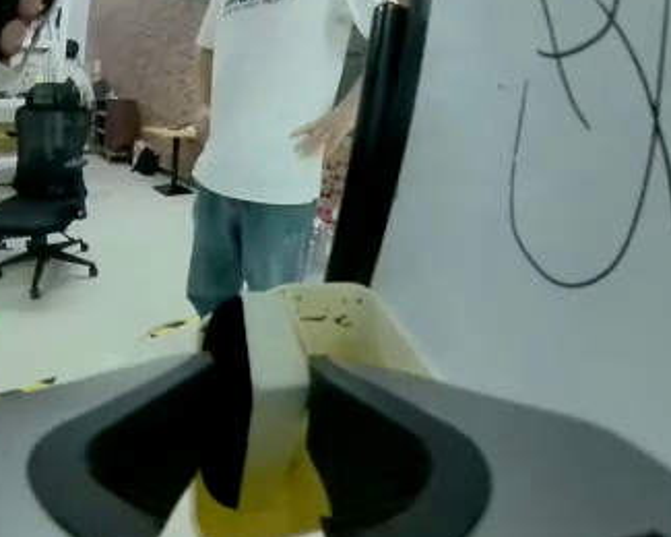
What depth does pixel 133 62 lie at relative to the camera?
3.590m

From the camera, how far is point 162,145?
142.64 inches

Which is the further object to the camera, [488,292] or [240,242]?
[240,242]

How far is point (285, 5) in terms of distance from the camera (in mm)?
564

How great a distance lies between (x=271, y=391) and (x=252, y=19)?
0.821 m

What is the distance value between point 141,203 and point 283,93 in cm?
283.5

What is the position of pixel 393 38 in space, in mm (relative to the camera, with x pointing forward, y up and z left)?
(145, 123, -38)

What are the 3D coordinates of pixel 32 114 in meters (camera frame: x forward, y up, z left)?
(1.136, 0.843, 1.771)

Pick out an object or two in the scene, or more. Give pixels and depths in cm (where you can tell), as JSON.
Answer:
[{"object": "box", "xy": [366, 331], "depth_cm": 19.6}, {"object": "eraser", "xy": [271, 378]}]

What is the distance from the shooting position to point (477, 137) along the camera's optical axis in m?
0.117

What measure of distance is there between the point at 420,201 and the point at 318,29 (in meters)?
0.694

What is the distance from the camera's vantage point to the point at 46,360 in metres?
1.021

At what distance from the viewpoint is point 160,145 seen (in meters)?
3.637

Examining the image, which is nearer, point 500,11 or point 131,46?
point 500,11

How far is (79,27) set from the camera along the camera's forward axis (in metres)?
3.703

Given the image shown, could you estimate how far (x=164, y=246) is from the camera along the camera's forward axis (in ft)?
7.062

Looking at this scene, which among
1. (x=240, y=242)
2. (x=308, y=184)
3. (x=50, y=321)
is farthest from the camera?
(x=50, y=321)

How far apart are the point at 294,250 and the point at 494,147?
77.3 centimetres
